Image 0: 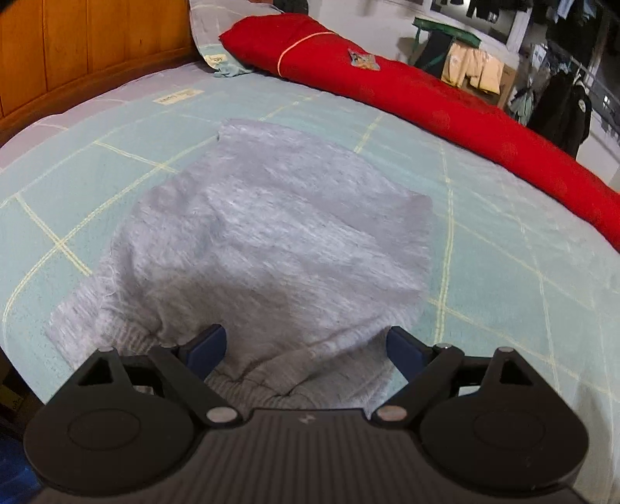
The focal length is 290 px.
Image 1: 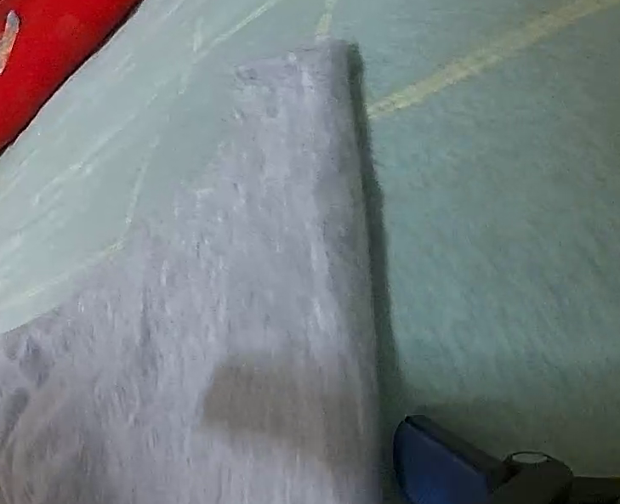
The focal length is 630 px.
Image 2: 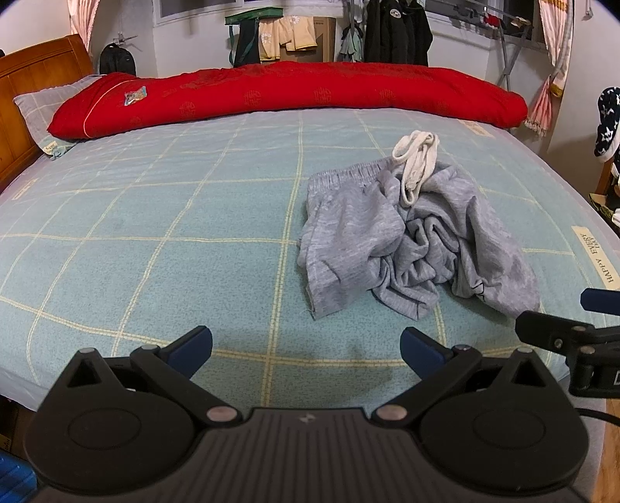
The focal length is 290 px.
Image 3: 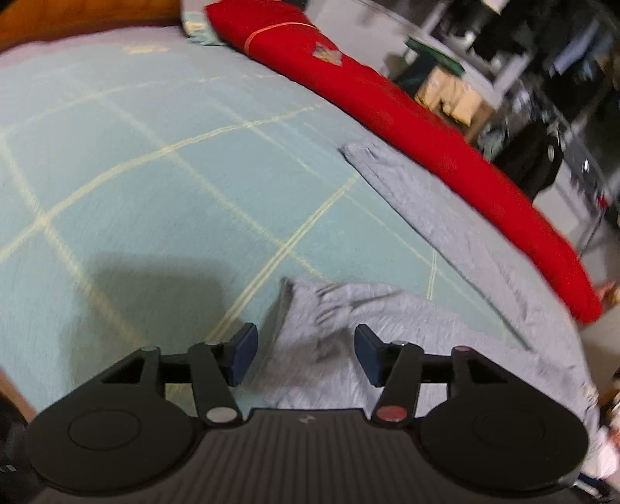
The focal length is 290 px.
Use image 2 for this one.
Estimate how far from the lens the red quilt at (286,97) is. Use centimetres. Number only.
70.6
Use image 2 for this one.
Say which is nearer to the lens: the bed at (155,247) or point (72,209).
bed at (155,247)
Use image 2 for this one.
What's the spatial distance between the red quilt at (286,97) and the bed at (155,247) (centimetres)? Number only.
60.5
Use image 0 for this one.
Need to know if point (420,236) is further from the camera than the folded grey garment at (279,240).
Yes
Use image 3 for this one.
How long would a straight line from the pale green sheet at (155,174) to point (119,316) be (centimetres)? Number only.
12.8
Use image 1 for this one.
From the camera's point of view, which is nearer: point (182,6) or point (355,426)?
point (355,426)
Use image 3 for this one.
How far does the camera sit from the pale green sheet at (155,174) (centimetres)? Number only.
20.5
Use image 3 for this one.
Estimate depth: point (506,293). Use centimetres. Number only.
44.2
